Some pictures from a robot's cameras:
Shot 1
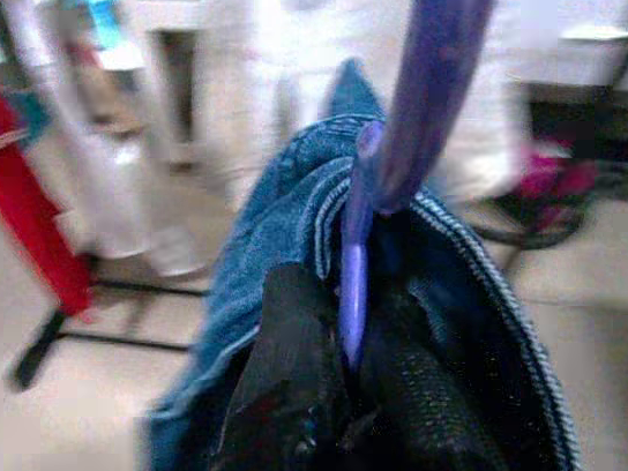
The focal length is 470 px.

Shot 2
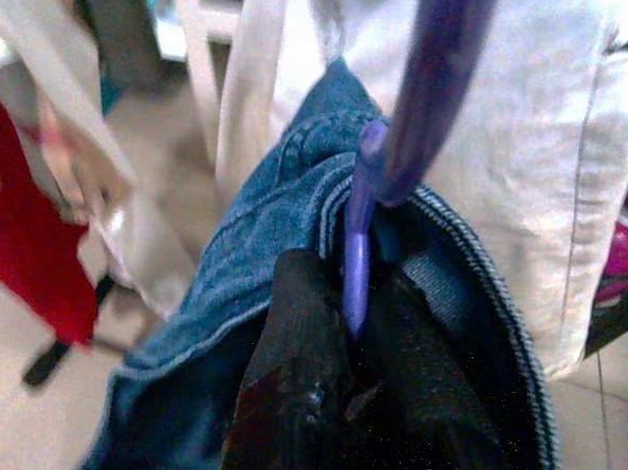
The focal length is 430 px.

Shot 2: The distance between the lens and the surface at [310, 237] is 9.9 centimetres.
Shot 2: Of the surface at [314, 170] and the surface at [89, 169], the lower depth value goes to the surface at [314, 170].
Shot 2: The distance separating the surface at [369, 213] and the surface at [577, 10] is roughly 15.8 centimetres.
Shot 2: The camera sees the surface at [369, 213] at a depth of 7.8 centimetres.
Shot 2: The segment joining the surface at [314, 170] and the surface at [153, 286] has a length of 50.7 centimetres.
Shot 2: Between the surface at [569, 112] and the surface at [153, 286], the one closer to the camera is the surface at [569, 112].
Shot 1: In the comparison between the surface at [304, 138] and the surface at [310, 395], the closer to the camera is the surface at [310, 395].
